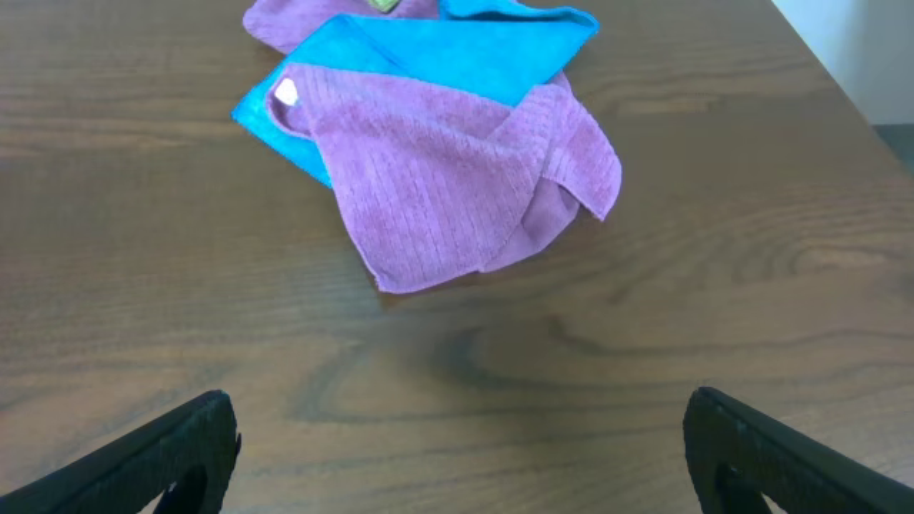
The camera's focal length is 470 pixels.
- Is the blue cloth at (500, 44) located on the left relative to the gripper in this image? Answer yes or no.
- No.
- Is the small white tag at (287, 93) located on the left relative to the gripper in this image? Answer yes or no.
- Yes.
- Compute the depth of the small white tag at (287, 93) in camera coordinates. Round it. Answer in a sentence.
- The distance between the camera and the small white tag at (287, 93) comes out to 14 inches.
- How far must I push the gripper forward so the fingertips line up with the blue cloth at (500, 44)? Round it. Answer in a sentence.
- The fingertips would draw level with the blue cloth at (500, 44) after a forward move of 14 inches.
